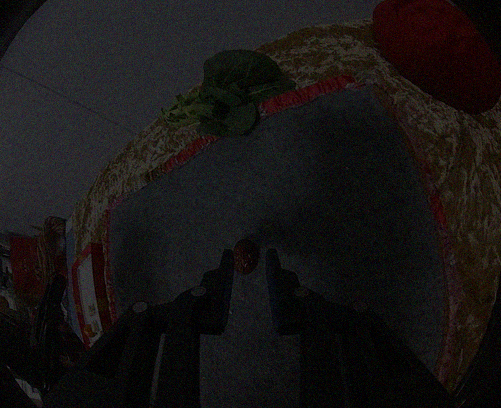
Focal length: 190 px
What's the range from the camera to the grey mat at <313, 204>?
Along the camera's viewing axis, the grey mat at <313, 204> is 5.3 inches out.
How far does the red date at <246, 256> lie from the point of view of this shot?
The distance from the camera to the red date at <246, 256> is 5.7 inches.
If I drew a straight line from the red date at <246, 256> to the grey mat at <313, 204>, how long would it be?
The red date at <246, 256> and the grey mat at <313, 204> sit about 2.5 inches from each other.
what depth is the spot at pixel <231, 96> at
The depth of the spot at pixel <231, 96> is 5.8 inches.
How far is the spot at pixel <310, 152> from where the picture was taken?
The distance from the camera to the spot at pixel <310, 152> is 5.4 inches.
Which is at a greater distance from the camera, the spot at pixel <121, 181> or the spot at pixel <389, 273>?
In this photo, of the spot at pixel <121, 181> and the spot at pixel <389, 273>, the more distant one is the spot at pixel <121, 181>.
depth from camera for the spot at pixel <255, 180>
The range from the camera to the spot at pixel <255, 180> is 6.2 inches.
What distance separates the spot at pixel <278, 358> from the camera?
The depth of the spot at pixel <278, 358> is 4.7 inches.
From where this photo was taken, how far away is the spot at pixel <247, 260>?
The spot at pixel <247, 260> appears at a camera distance of 5.7 inches.
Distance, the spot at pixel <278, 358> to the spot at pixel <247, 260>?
The distance from the spot at pixel <278, 358> to the spot at pixel <247, 260> is 3.4 inches.
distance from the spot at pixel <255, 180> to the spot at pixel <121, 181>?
The spot at pixel <121, 181> lies at a distance from the spot at pixel <255, 180> of about 10.3 inches.
